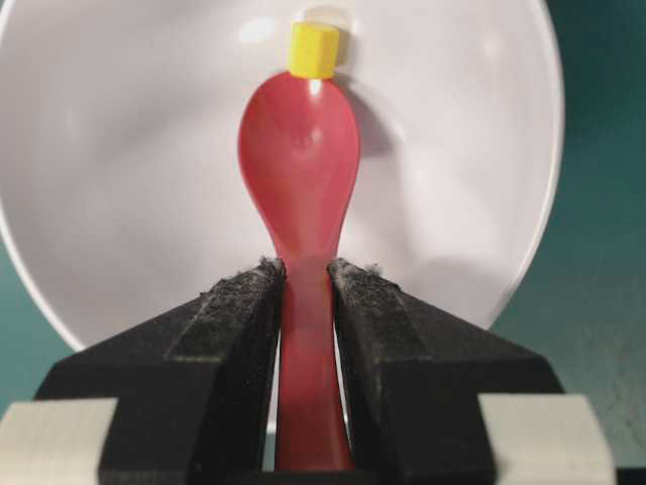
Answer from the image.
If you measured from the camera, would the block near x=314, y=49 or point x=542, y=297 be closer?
The block near x=314, y=49

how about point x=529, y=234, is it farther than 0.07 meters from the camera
Yes

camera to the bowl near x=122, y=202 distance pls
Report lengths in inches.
8.4 inches

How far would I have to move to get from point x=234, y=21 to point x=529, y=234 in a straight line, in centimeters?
11.6 centimeters

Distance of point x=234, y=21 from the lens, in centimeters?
21.0 centimeters

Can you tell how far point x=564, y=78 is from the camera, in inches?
8.3 inches

